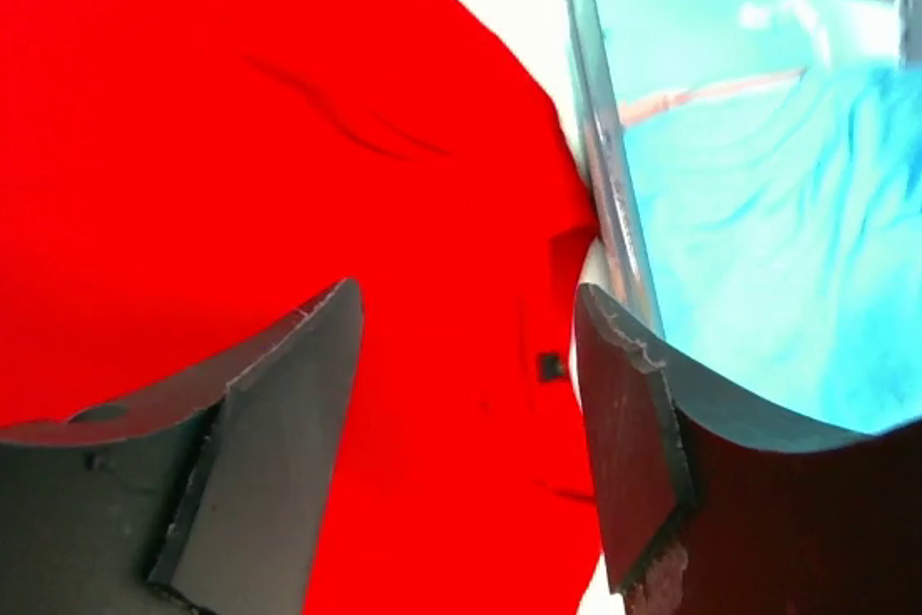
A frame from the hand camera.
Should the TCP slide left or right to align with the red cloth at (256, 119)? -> left
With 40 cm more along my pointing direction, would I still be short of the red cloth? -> no
